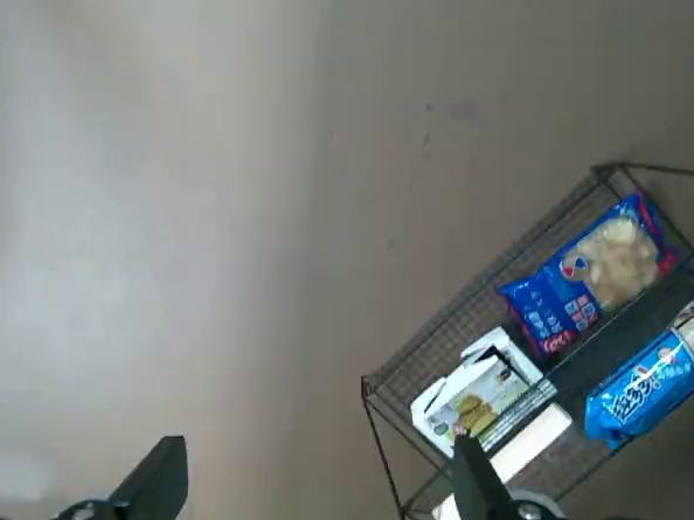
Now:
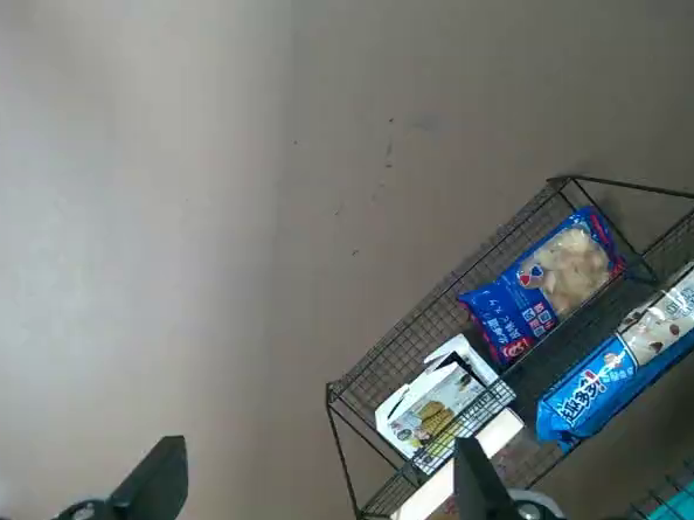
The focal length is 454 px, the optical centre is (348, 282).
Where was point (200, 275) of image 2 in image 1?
[235, 268]
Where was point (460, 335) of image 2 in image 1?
[499, 329]
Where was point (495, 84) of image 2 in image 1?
[537, 69]
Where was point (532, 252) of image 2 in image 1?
[575, 243]
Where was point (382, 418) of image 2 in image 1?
[418, 412]
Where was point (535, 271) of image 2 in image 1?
[579, 263]
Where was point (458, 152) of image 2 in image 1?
[498, 140]
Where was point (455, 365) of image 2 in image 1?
[494, 359]
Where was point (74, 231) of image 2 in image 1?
[112, 226]
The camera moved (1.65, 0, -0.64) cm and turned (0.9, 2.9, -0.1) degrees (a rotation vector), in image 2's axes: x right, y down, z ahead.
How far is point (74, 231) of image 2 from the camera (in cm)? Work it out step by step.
Match in image 1: (112, 226)
Lens distortion: small
Corrected for the turn = (112, 226) rotated by (-0.9, -2.9, 0.1) degrees = (83, 231)
Parallax in x = 83 − 74 = 9 px, too small to triangulate
Depth by eye ≈ 57.4 cm
